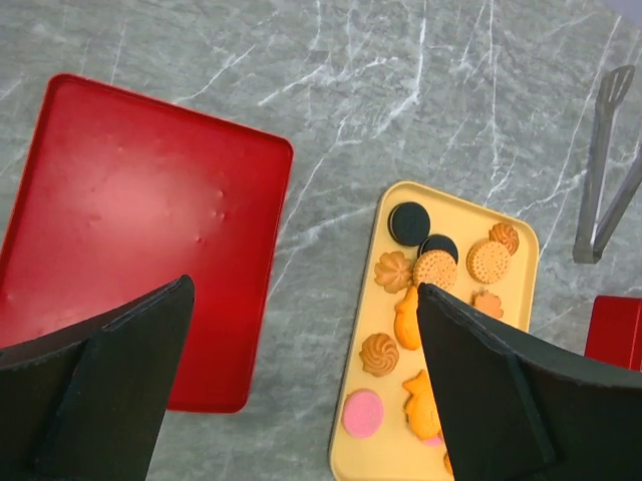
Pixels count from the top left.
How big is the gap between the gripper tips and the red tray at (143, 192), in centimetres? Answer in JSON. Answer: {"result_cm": 23.3}
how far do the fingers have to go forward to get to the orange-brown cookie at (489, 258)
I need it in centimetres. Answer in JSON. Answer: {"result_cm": 18.2}
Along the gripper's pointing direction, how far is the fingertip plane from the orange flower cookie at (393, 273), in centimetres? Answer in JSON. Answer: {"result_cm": 14.7}
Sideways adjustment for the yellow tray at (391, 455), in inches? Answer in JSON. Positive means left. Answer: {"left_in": -3.1}
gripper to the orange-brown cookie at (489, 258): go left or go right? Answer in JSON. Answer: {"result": "right"}
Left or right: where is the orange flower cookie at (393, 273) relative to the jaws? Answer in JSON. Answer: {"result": "right"}
